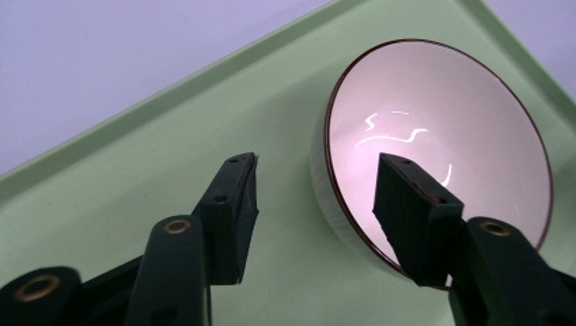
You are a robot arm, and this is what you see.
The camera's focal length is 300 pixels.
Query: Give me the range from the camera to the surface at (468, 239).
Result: Around 6.7 centimeters
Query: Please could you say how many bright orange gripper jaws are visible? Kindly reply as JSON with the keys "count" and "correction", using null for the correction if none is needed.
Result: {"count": 2, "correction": "The gripper jaws are black, not bright orange."}
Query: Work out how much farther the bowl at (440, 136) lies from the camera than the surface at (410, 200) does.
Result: Around 9.4 centimeters
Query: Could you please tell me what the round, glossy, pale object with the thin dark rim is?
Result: It is a bowl.
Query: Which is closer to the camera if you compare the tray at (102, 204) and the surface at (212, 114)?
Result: The tray at (102, 204)
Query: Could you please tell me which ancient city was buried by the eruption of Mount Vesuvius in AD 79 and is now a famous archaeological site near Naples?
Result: Pompeii
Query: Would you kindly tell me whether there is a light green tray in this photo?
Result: Yes, there is a light green tray in the photo.
